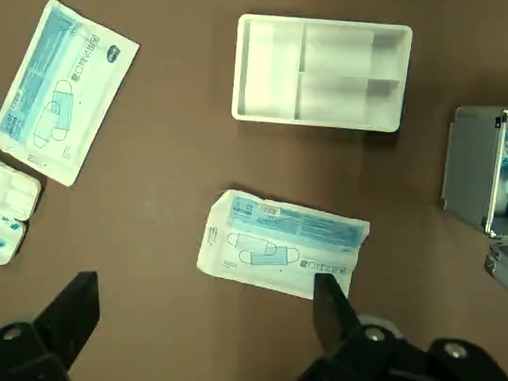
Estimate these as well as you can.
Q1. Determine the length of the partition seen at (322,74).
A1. 0.239m end to end.

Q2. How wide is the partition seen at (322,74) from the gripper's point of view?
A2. About 0.148m, judging by the image.

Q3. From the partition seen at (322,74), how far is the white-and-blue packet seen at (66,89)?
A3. Around 0.384m.

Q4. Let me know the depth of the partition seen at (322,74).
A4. The depth is 0.533m.

